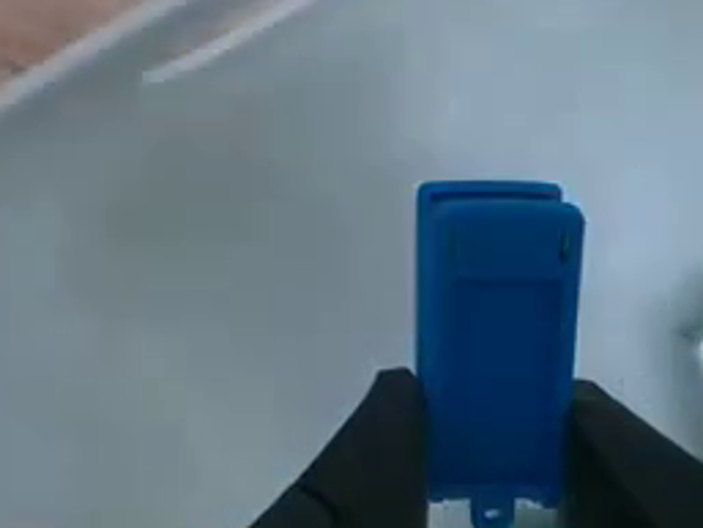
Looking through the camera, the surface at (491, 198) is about 0.094 m away.
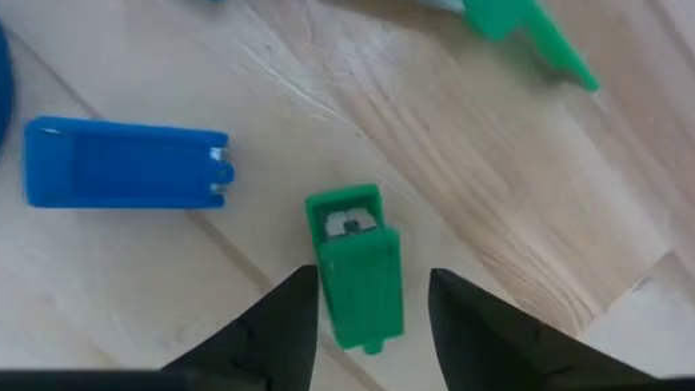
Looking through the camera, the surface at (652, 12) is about 0.116 m away.
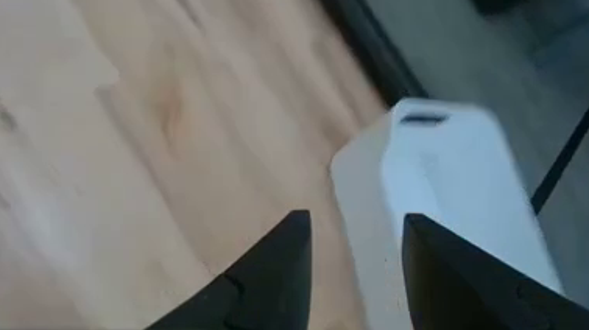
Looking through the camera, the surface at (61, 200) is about 0.284 m away.
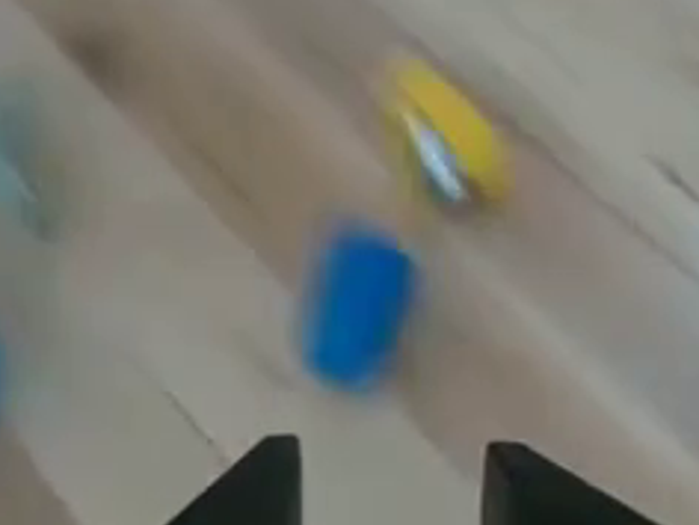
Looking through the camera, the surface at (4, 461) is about 0.274 m away.
